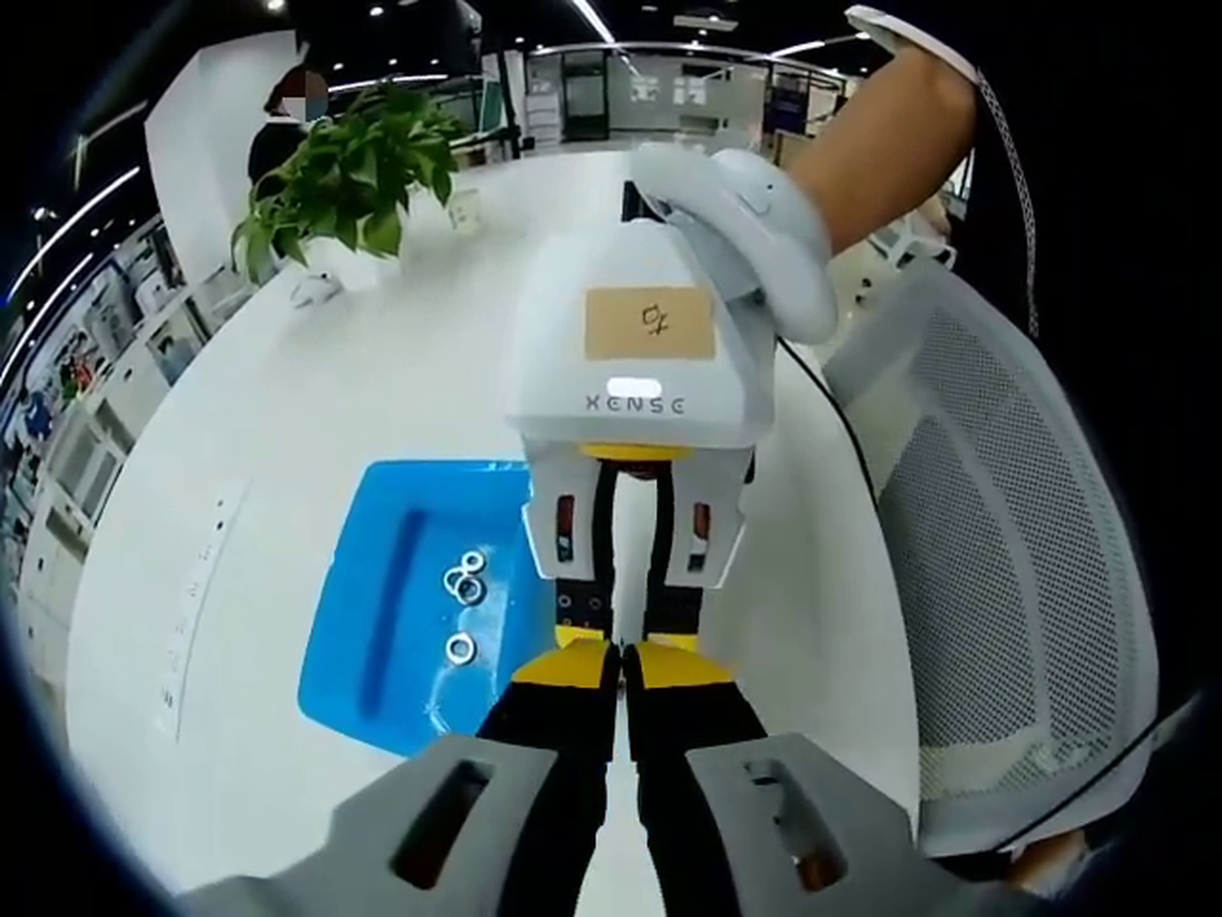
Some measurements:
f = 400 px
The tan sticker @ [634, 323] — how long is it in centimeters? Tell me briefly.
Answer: Physically, the tan sticker @ [634, 323] is about 2.4 cm in length.
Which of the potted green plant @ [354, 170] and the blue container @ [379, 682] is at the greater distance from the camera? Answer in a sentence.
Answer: Between the potted green plant @ [354, 170] and the blue container @ [379, 682], the object deeper in the scene is the potted green plant.
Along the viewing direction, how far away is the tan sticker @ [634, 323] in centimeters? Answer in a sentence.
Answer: Measured from the camera, the tan sticker @ [634, 323] is 7.4 cm away.
